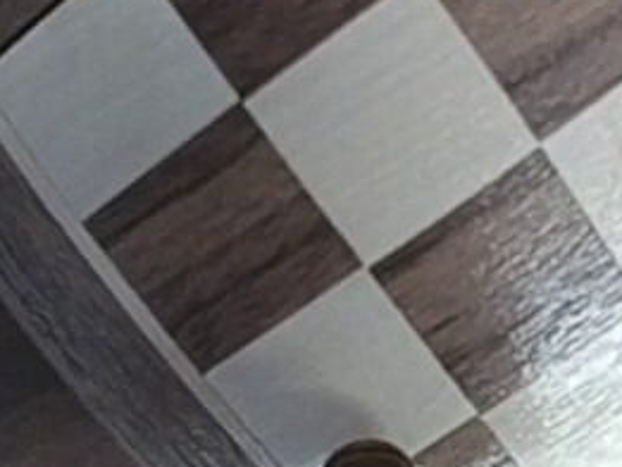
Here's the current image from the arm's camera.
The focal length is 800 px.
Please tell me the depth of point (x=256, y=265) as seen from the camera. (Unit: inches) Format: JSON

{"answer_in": 4.6}

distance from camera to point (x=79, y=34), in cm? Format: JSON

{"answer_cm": 11.1}

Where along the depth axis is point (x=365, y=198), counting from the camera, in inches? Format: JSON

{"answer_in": 4.5}

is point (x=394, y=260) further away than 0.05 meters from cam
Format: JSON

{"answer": true}

